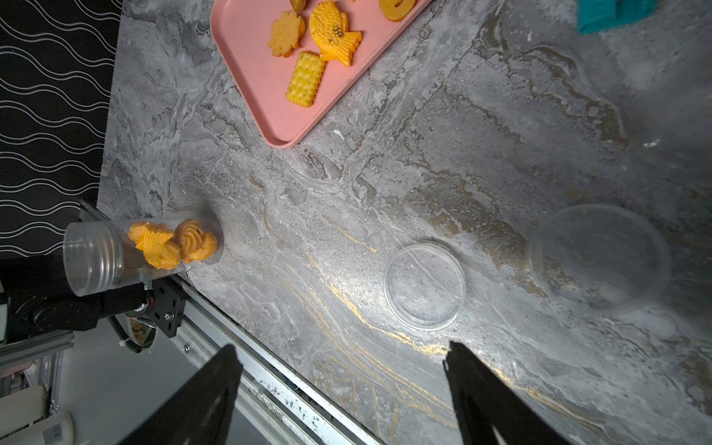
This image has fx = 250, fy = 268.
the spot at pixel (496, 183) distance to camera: 18.6 cm
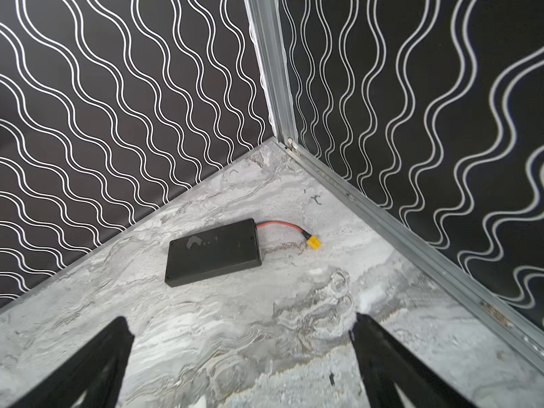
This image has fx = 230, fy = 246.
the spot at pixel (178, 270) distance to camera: 32.9 cm
